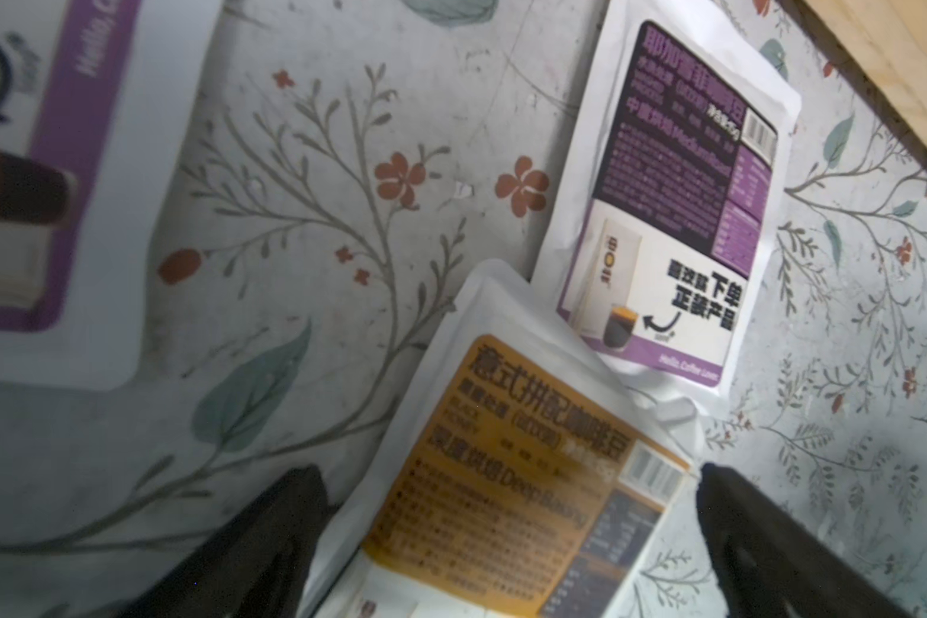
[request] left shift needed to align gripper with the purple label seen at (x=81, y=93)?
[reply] Yep.
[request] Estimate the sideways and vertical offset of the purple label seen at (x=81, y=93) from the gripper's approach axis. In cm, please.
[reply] Left 7.2 cm; up 8.1 cm.
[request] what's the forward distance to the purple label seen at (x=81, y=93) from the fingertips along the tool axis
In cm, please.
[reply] 1.1 cm.
